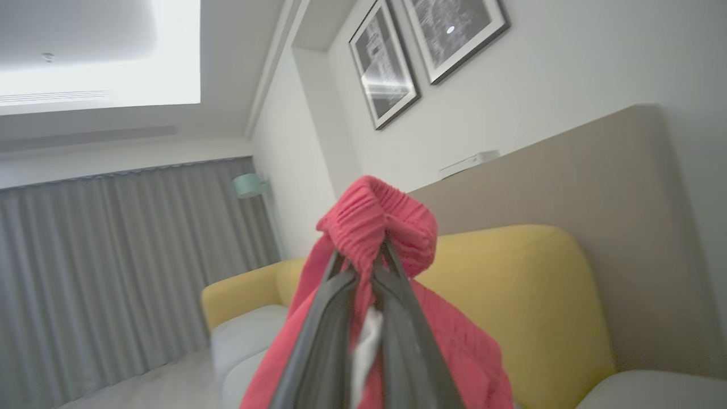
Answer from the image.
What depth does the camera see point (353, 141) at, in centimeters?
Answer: Looks like 206.1 centimeters.
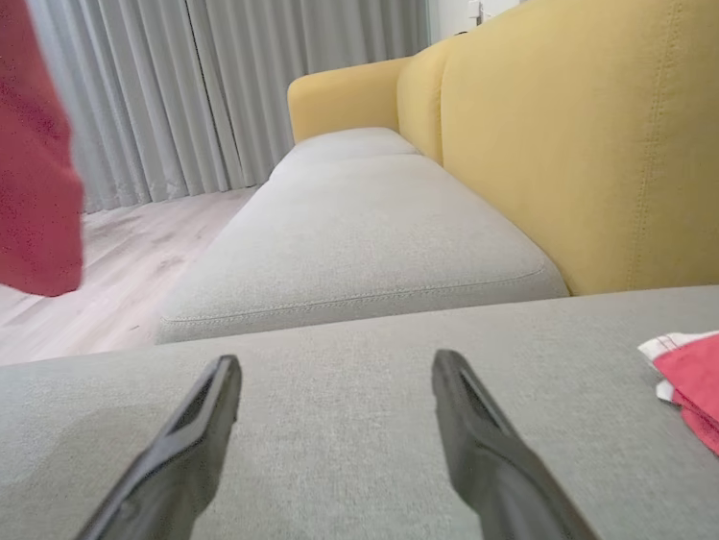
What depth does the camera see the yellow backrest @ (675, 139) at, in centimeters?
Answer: Looks like 50.2 centimeters.
